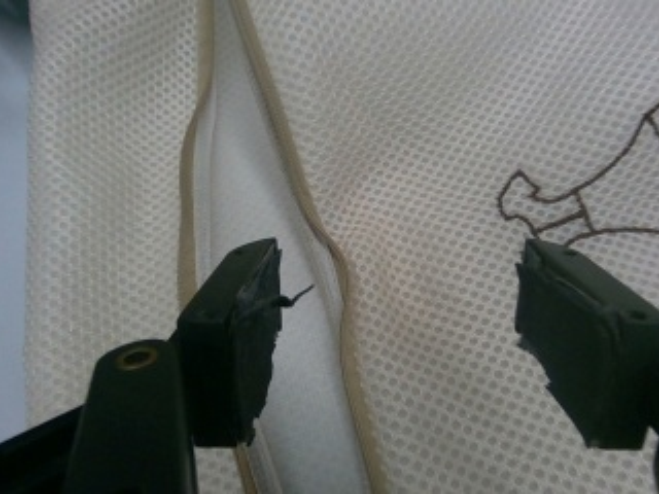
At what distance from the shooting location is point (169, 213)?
17.8 centimetres

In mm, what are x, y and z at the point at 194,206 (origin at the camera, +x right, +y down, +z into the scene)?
(-51, -15, 176)

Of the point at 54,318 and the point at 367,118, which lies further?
the point at 367,118

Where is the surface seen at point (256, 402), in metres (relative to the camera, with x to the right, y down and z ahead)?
(-0.013, 0.028, 0.082)

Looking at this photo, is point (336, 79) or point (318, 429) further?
point (336, 79)

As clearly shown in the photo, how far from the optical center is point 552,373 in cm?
8.4

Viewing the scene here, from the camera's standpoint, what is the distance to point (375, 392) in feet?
0.475

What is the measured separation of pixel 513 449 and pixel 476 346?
3.3 centimetres

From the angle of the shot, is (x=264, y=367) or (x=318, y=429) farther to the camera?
(x=318, y=429)

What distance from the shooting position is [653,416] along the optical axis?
66 millimetres

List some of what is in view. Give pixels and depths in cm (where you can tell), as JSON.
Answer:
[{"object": "mesh bag", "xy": [503, 114]}, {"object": "small brown outline drawing", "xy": [610, 190], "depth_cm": 15.9}]

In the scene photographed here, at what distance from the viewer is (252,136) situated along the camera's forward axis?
18.5 centimetres

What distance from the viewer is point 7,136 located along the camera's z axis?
8.48 inches

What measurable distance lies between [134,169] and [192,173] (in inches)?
0.92

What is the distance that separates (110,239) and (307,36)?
4.29 inches

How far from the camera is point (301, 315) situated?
158 millimetres

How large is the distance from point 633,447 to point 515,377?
75mm

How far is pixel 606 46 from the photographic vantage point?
167 millimetres
